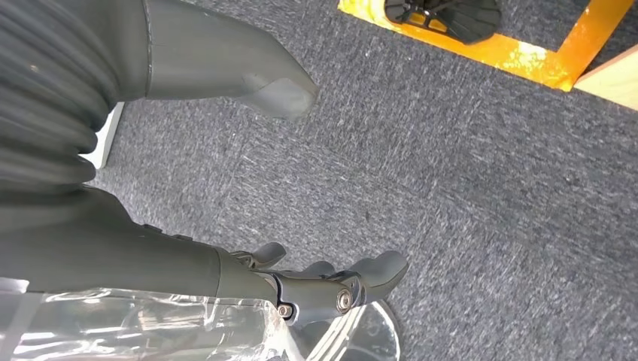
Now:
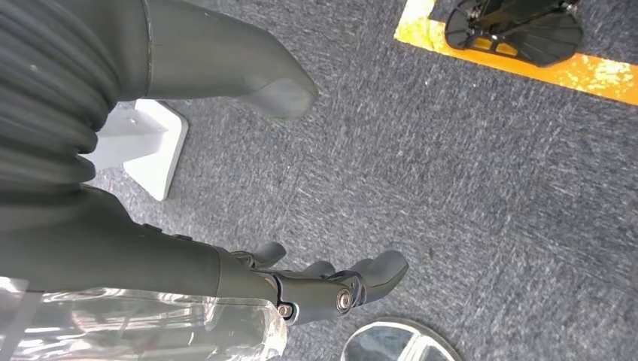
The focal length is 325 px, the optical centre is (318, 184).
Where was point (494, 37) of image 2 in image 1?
[427, 12]
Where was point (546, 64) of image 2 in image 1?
[471, 42]
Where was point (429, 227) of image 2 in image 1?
[366, 192]
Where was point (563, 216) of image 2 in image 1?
[479, 180]
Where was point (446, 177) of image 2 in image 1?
[382, 145]
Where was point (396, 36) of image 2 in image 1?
[339, 6]
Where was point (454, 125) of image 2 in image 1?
[390, 96]
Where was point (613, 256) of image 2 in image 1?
[516, 214]
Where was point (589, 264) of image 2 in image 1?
[497, 222]
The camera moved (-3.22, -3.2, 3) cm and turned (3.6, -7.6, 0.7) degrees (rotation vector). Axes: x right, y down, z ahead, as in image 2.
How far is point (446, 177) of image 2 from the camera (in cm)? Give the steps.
Match in image 1: (382, 145)
Lens distortion: small
With the camera's turn undone = (382, 145) rotated by (-3.6, 7.6, -0.7) degrees = (427, 164)
Shift in x = 427 - 446 = -19 px
Pixels from centre = 427 - 318 = 109 px
Depth = (focal length * move right - pixels from centre * move ahead) / shift = (325 * (-3.22) - 109 * 3) / (-19) = (-1046.5 - 327) / (-19) = -1373.5 / (-19) = 72.3 cm
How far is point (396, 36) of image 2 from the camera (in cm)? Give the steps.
Match in image 1: (339, 6)
Lens distortion: small
With the camera's turn undone = (339, 6) rotated by (-3.6, 7.6, -0.7) degrees = (380, 29)
Shift in x = 380 - 396 = -16 px
Pixels from centre = 380 - 318 = 62 px
Depth = (focal length * move right - pixels from centre * move ahead) / shift = (325 * (-3.22) - 62 * 3) / (-16) = (-1046.5 - 186) / (-16) = -1232.5 / (-16) = 77.0 cm
